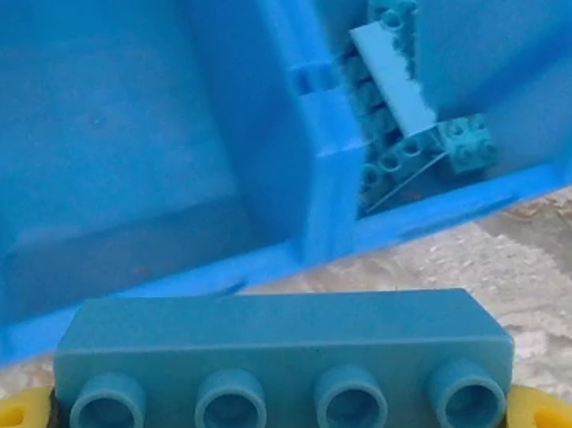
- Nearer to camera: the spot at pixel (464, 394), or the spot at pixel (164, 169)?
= spot at pixel (464, 394)
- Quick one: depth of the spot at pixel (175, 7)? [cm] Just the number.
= 35.8
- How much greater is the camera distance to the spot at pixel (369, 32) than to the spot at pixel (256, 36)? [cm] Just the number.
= 5.8
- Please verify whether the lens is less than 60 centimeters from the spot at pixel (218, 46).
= yes
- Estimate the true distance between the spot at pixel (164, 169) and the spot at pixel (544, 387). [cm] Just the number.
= 24.9
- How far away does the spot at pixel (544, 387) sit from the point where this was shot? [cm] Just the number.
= 36.0
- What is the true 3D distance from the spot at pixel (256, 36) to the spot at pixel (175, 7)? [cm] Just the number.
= 11.8
